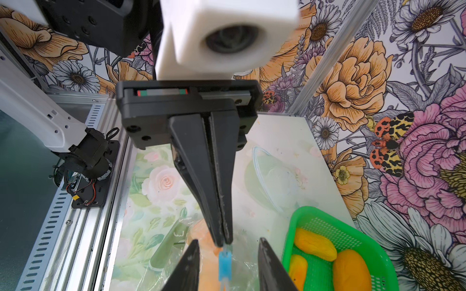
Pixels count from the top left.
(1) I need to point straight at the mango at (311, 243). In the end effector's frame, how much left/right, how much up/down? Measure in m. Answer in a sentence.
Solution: To line the gripper up with the mango at (311, 243) in its own frame, it should move 0.217 m to the right and 0.306 m down.
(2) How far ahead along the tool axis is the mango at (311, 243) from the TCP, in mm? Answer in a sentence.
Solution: Along where the gripper points, the separation between its tips and the mango at (311, 243) is 225 mm.
